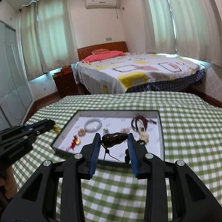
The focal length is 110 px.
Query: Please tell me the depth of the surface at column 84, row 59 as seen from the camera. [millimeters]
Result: 2127mm
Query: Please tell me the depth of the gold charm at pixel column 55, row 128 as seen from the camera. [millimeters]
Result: 169mm
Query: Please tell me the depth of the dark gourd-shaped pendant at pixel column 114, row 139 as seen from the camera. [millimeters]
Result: 122mm
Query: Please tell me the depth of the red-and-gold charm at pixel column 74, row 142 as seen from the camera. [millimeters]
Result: 329mm
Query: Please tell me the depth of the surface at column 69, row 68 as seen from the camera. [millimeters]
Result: 2059mm
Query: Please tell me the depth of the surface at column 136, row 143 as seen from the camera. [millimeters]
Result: 99mm
